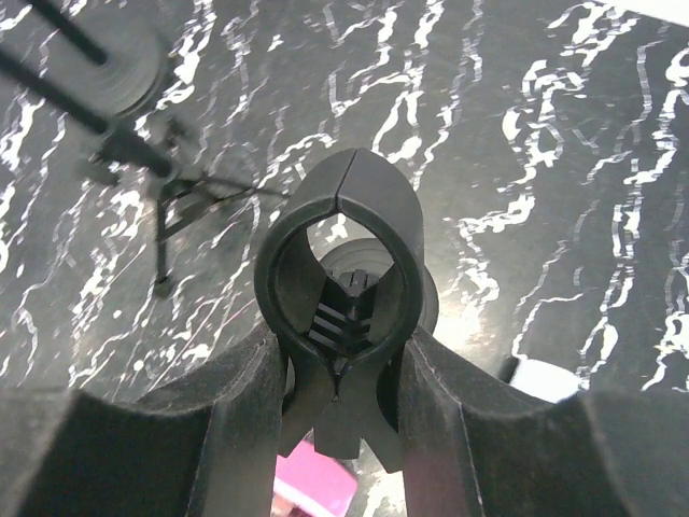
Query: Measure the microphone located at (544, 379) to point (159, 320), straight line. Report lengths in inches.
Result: 12.2 inches
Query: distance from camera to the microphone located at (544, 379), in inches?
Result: 11.7 inches
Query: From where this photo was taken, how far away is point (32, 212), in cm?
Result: 38.5 centimetres
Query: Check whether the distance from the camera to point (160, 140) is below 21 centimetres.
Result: no
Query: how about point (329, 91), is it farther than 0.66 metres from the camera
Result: no
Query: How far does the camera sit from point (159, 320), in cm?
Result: 36.3 centimetres
